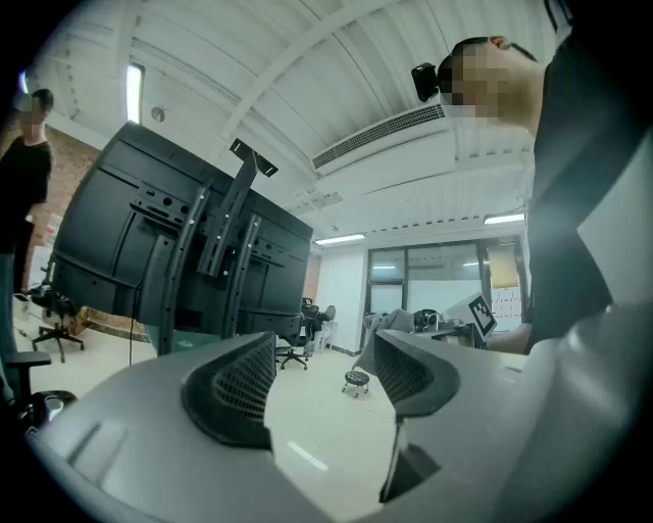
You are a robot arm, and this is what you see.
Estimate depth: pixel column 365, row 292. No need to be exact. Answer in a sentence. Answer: The camera sees pixel column 365, row 292 at a depth of 12 ft.
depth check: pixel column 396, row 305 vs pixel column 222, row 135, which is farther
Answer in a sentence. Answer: Between pixel column 222, row 135 and pixel column 396, row 305, the one that lies farther from the camera is pixel column 396, row 305.
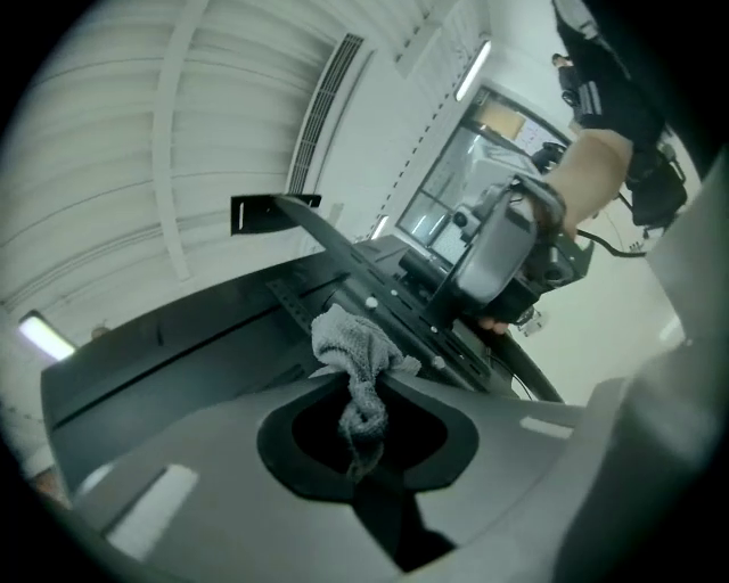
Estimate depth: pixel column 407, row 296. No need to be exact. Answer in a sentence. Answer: The camera sees pixel column 407, row 296 at a depth of 1 ft.
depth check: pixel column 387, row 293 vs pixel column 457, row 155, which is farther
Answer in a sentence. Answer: Between pixel column 457, row 155 and pixel column 387, row 293, the one that lies farther from the camera is pixel column 457, row 155.
